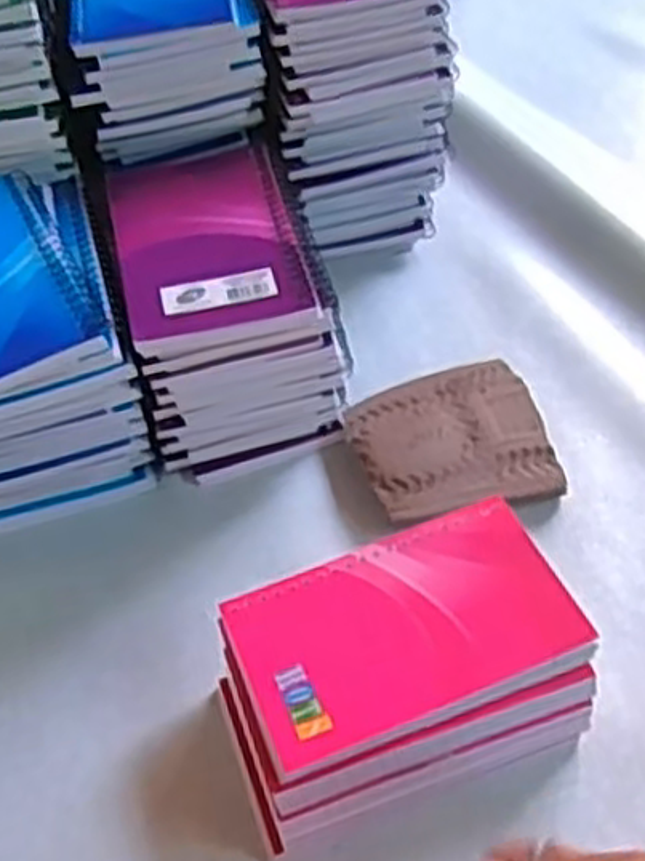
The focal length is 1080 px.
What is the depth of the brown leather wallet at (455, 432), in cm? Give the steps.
Opposite edges: (365, 473), (543, 420)
True size ≈ 9.2 cm
Size in pixels = √((543 − 365)² + (473 − 420)²) = 186 px
Depth = focal length × true size ÷ size in pixels = 1080 × 9.2 ÷ 186 = 53.4 cm
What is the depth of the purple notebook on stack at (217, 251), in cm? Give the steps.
Opposite edges: (193, 156), (228, 343)
True size ≈ 9.1 cm
Size in pixels = √((228 − 193)² + (343 − 156)²) = 190 px
Depth = focal length × true size ÷ size in pixels = 1080 × 9.1 ÷ 190 = 51.7 cm
